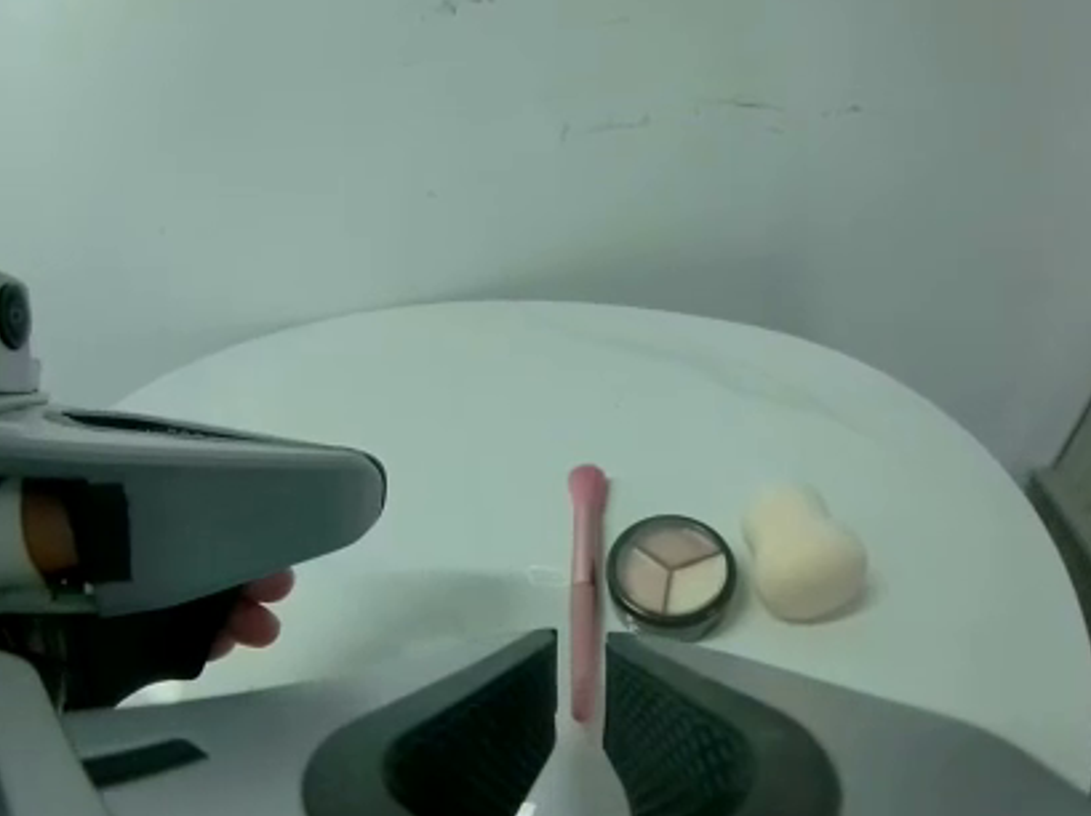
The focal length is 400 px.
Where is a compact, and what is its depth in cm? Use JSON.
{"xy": [676, 566], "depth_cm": 14.6}
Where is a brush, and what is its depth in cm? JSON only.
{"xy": [585, 566], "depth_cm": 16.4}
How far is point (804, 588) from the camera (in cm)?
12.1
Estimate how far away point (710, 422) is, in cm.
23.6
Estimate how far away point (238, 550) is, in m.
0.072
